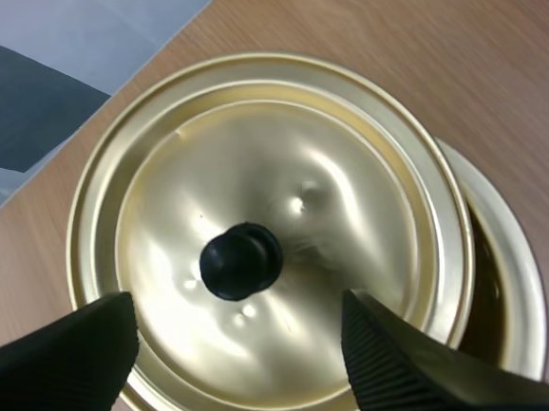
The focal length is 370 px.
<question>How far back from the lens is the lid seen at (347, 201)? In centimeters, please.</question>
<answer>About 15.0 centimeters from the camera.</answer>
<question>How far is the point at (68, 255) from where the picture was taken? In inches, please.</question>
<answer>I'd say 6.7 inches.</answer>
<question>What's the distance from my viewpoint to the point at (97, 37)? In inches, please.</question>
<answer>11.8 inches or so.</answer>
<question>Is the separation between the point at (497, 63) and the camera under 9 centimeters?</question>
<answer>No</answer>
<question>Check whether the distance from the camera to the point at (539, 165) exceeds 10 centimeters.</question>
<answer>Yes</answer>
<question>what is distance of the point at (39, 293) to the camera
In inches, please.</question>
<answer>Roughly 12.1 inches.</answer>
